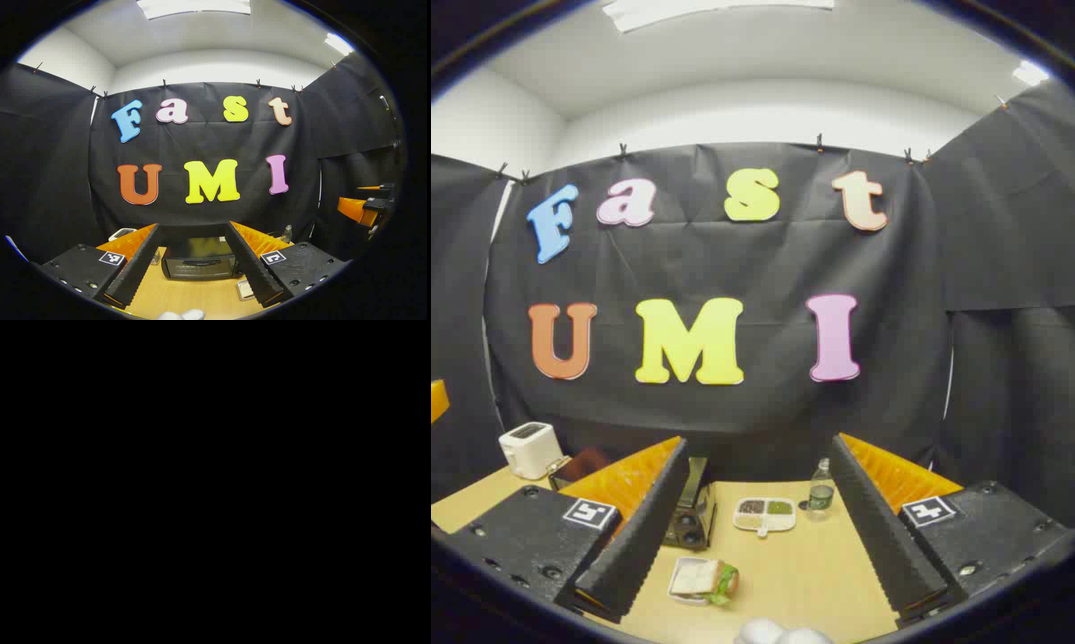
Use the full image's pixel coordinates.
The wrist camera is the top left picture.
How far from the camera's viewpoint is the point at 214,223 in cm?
76.7

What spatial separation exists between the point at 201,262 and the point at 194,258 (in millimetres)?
31

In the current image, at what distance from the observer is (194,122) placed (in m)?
0.891

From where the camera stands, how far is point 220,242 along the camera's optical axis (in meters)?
0.512

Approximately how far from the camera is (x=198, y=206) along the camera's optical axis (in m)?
0.778

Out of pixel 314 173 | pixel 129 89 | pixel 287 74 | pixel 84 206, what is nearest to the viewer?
pixel 84 206

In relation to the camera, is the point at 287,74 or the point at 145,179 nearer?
the point at 145,179

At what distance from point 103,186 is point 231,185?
2.714 ft

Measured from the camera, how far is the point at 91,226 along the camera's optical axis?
58.2cm

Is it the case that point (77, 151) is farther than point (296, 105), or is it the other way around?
point (296, 105)

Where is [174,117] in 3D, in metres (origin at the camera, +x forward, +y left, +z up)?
(0.876, 0.254, 0.322)

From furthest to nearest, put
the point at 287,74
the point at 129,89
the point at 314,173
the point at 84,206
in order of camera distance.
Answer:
1. the point at 287,74
2. the point at 129,89
3. the point at 314,173
4. the point at 84,206

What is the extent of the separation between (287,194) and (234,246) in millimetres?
910

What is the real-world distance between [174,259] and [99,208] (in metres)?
0.721

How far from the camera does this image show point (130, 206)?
0.721 m

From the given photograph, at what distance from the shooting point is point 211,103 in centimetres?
92.6

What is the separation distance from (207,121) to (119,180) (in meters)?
0.731

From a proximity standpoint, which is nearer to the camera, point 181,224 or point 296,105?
point 181,224

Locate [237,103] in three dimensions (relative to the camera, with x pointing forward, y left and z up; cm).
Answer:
(94.7, -18.3, 46.5)

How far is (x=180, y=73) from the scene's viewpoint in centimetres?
110.5

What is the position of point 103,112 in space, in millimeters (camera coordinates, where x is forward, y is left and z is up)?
(796, 842, 440)

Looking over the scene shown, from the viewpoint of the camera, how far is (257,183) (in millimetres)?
846

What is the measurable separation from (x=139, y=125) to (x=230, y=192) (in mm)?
775
